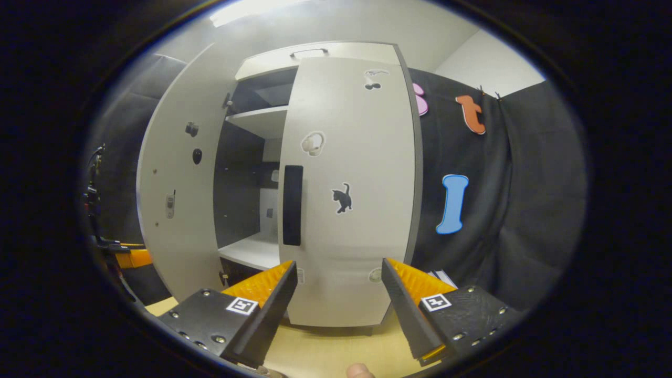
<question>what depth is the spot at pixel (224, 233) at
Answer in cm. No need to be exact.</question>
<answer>40 centimetres or so.</answer>
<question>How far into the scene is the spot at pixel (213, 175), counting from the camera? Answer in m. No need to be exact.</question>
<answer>Depth: 0.34 metres.</answer>
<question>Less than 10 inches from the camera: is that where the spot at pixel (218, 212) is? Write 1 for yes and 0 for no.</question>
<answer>0</answer>
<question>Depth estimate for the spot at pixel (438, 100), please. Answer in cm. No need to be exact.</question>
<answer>Looks like 58 centimetres.</answer>
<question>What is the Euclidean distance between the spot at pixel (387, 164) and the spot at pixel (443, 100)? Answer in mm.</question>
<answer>Straight line: 722 millimetres.</answer>
